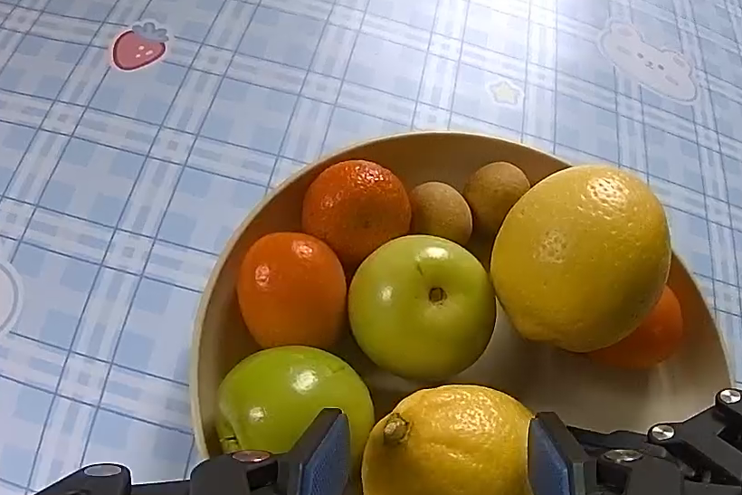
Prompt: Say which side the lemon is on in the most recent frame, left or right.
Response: Right.

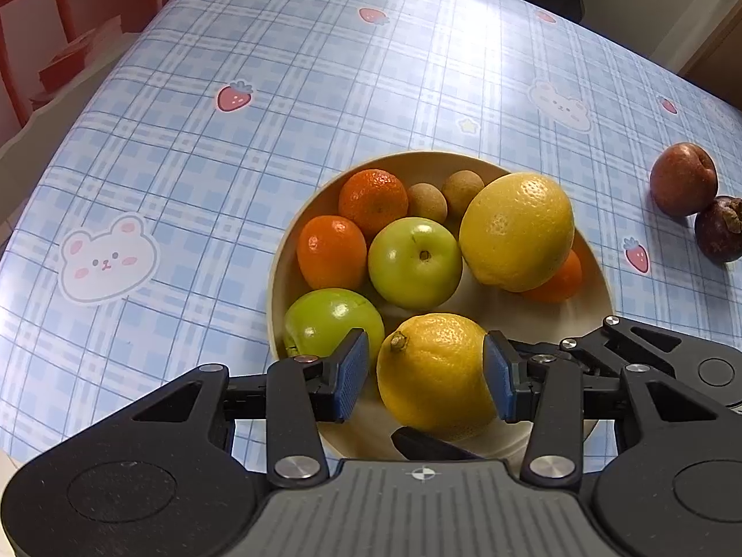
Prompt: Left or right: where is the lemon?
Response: Right.

